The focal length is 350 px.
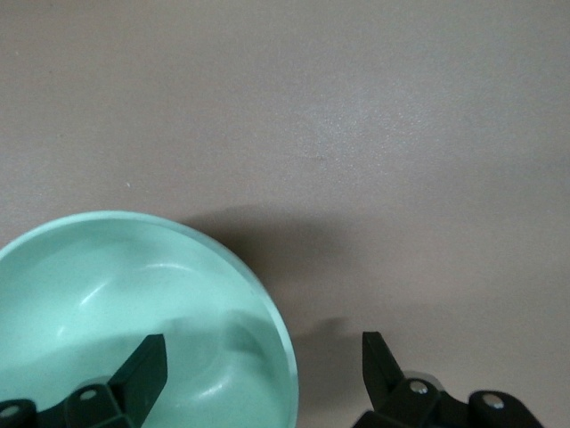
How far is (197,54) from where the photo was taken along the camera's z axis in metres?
0.169

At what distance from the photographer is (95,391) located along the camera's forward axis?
106 mm

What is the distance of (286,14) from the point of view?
16.7 centimetres

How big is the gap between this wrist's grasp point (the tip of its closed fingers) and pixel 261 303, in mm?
26

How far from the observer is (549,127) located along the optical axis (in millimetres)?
167

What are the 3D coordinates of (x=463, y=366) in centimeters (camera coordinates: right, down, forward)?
(9.0, 7.7, 17.5)

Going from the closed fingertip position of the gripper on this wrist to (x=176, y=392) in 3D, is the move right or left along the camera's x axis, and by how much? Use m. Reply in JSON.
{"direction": "left", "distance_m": 0.043}

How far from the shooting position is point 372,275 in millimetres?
173

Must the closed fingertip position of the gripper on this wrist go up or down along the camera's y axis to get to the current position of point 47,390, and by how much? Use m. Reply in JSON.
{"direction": "down", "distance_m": 0.020}

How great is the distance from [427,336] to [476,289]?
34 mm

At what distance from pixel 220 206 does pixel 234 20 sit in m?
0.091

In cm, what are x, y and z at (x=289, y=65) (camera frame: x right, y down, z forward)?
(0.1, -7.3, 16.8)

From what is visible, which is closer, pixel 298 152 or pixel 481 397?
pixel 481 397

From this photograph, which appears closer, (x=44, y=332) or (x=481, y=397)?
(x=481, y=397)

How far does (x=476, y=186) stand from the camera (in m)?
0.170

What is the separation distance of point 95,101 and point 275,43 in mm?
94

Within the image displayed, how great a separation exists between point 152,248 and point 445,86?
0.161 meters

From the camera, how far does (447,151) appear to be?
169 millimetres

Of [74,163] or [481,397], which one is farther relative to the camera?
[74,163]

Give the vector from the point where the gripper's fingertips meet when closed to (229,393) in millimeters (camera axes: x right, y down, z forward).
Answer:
(-17, 25, 0)

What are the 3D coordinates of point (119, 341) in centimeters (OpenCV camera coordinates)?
(-8.2, 6.2, 16.8)

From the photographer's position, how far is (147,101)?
0.558 feet

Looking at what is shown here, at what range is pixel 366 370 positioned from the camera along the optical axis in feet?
0.462

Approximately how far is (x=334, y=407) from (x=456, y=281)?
0.295ft

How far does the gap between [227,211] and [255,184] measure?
20 millimetres
